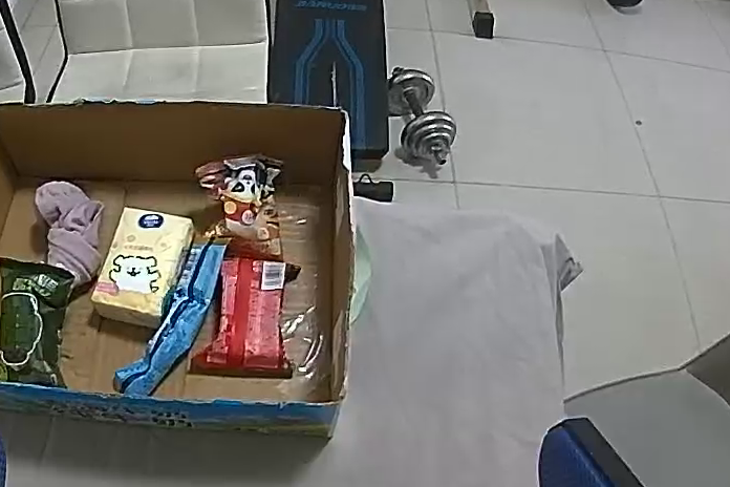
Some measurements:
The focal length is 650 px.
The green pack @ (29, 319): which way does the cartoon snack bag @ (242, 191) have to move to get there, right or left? Left.
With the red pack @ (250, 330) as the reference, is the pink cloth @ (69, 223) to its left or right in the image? Left.
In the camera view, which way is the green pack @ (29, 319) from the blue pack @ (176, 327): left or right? Left.
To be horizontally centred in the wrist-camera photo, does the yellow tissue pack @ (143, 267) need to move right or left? Right.
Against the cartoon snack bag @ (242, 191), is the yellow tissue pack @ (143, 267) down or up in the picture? Down.
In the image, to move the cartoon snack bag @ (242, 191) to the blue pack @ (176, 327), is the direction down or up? Down.
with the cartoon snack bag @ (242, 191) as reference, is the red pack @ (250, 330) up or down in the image Down.
